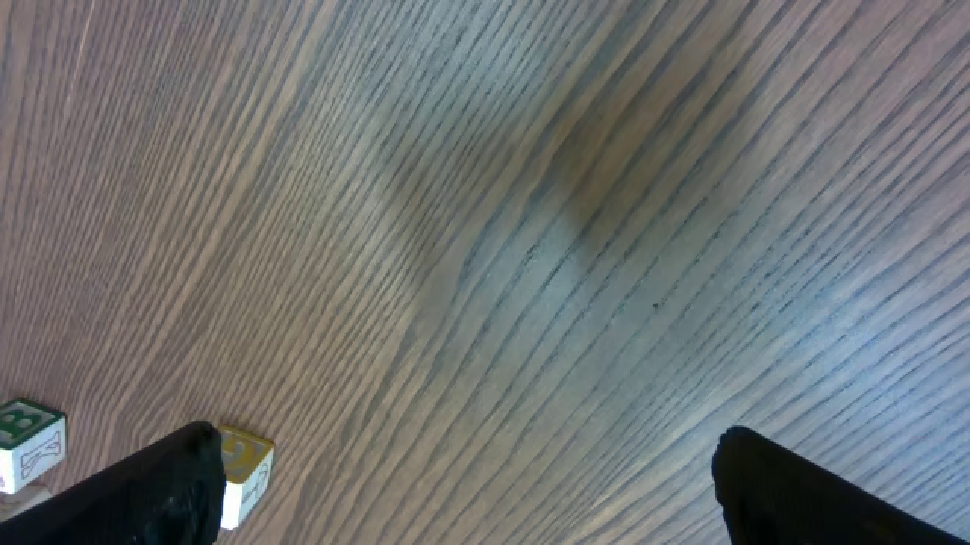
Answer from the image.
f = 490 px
gripper pushed 30 centimeters where it points... still short of the block located at (x=32, y=423)?
Answer: no
Horizontal alignment with the block located at (x=32, y=423) requires moving which way, left or right?
Answer: left
